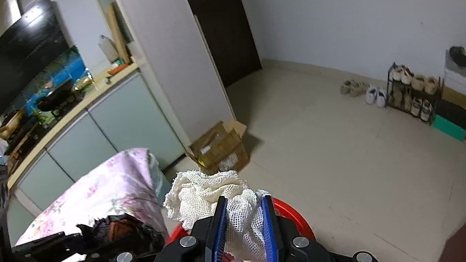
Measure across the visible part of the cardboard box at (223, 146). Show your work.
Real size ~ 30.3 cm
Edge pixels: (190, 151), (243, 144)
Size in the image = sqrt((243 - 190)**2 + (151 - 144)**2) = 53 px
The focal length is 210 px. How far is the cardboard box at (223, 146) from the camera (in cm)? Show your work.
Distance from the camera = focal length * real size / size in the image = 210 * 30.3 / 53 = 120.1 cm
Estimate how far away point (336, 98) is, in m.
1.503
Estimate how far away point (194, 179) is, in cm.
13.9
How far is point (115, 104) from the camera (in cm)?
101.0
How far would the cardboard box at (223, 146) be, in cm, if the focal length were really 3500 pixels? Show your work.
Distance from the camera = focal length * real size / size in the image = 3500 * 30.3 / 53 = 2000.9 cm
